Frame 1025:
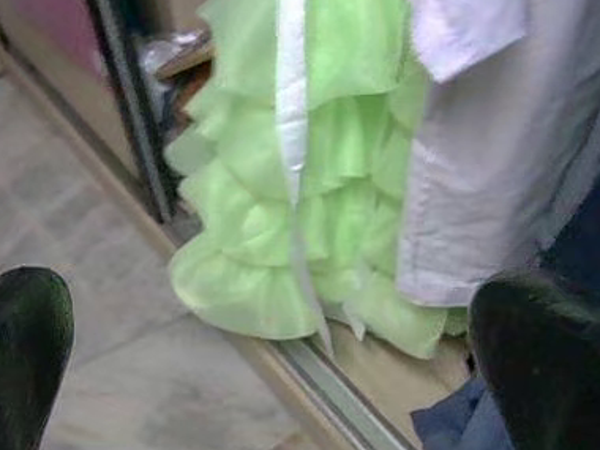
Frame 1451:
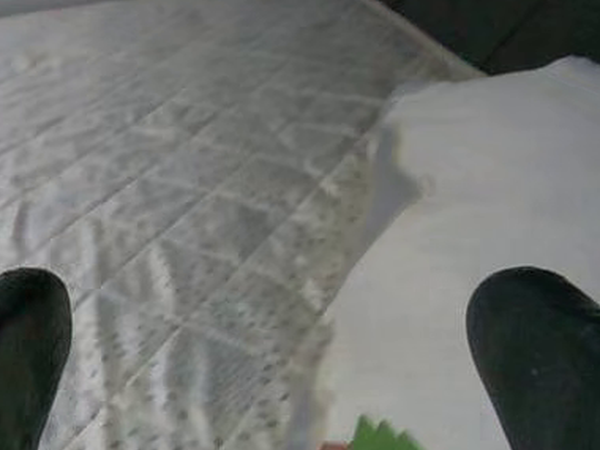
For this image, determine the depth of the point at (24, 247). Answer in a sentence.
Measured from the camera, the point at (24, 247) is 0.621 metres away.
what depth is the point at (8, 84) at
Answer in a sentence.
By my estimate, the point at (8, 84) is 0.929 metres from the camera.
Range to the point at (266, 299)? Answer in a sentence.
From the viewpoint of this photo, the point at (266, 299) is 0.569 metres away.
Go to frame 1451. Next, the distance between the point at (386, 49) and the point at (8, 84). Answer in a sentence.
Measured in 3D, the distance from the point at (386, 49) to the point at (8, 84) is 0.567 metres.
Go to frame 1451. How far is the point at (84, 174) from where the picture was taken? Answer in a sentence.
The camera is separated from the point at (84, 174) by 0.730 metres.
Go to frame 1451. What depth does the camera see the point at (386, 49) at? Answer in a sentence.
The camera is separated from the point at (386, 49) by 0.996 metres.
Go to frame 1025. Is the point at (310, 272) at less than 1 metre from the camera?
yes
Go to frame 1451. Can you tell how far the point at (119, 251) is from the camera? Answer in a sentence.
The z-distance from the camera to the point at (119, 251) is 0.618 metres.
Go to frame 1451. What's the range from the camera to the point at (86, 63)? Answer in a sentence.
In camera coordinates, the point at (86, 63) has a depth of 0.982 metres.
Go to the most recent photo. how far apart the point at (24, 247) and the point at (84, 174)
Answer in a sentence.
The point at (24, 247) and the point at (84, 174) are 0.138 metres apart.
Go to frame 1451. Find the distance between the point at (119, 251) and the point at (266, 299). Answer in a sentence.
The point at (119, 251) and the point at (266, 299) sit about 0.160 metres from each other.
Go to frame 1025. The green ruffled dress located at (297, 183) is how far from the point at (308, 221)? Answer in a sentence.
A straight line from the point at (308, 221) to the green ruffled dress located at (297, 183) would be 0.059 metres long.
